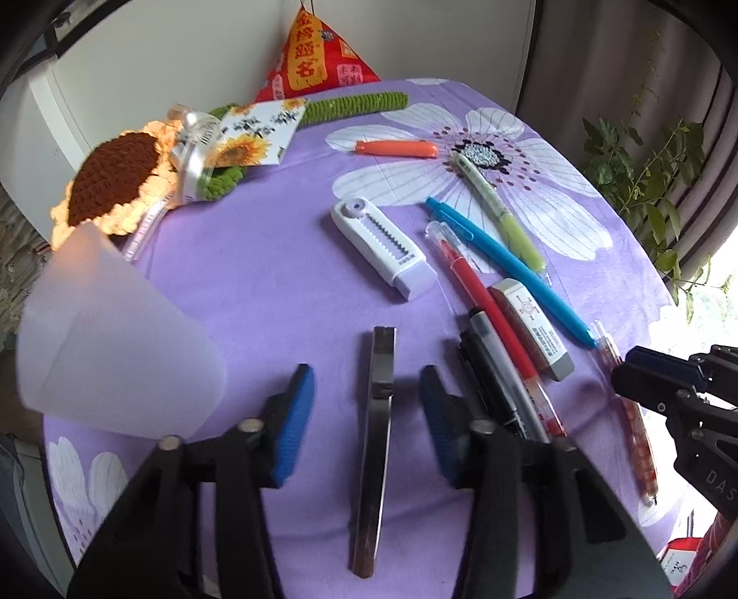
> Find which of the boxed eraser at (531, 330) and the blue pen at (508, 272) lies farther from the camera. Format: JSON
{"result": "blue pen"}
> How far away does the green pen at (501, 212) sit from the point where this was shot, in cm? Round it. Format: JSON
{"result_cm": 17}
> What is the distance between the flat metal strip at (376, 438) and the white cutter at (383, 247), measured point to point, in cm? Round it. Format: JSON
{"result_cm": 10}
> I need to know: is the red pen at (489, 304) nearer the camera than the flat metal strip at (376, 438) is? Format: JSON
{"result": false}
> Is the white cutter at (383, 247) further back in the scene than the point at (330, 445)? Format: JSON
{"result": true}
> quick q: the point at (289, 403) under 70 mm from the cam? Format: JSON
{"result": false}
